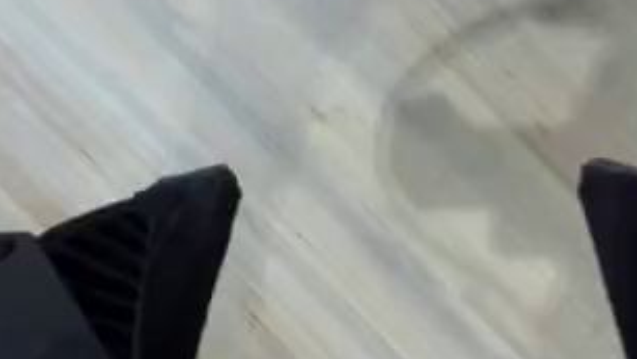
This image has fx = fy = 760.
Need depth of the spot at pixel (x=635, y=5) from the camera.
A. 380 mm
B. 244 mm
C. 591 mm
A. 380 mm
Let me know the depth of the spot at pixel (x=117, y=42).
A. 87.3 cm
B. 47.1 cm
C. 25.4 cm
B. 47.1 cm
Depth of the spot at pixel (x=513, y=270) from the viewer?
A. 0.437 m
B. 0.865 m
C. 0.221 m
A. 0.437 m
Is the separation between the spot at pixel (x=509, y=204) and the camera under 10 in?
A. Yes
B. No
B. No
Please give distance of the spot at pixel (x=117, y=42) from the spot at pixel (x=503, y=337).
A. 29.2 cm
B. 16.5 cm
A. 29.2 cm
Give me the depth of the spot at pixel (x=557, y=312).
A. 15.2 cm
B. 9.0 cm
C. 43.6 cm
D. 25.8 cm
C. 43.6 cm
